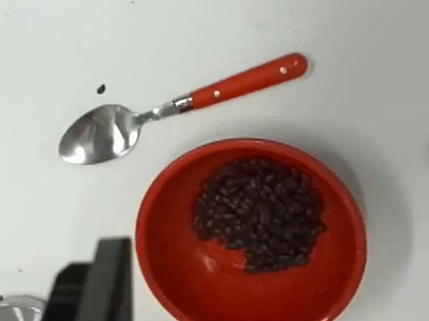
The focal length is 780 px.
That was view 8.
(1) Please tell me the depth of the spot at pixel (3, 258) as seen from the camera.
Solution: About 67.4 centimeters
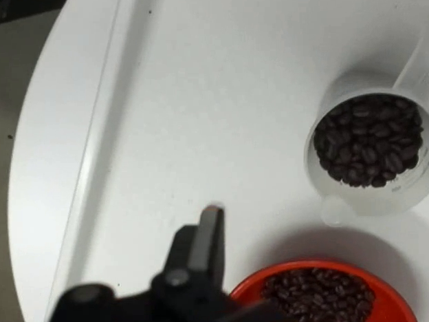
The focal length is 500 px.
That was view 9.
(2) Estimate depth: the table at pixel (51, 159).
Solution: About 45.3 centimeters
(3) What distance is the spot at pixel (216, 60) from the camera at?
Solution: About 38.3 centimeters
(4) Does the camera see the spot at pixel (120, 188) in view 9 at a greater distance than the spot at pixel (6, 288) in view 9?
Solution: No
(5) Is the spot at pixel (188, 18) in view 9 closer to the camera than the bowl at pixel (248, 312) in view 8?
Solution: Yes
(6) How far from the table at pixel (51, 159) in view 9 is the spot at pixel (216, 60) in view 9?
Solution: About 17.5 centimeters
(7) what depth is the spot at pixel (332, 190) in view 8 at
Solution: About 55.3 centimeters
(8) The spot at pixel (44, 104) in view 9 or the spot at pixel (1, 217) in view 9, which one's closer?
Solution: The spot at pixel (44, 104) in view 9
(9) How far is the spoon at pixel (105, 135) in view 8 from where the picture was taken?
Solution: About 61.5 centimeters
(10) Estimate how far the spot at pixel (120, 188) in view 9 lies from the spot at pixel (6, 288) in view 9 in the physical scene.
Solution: About 134.1 centimeters
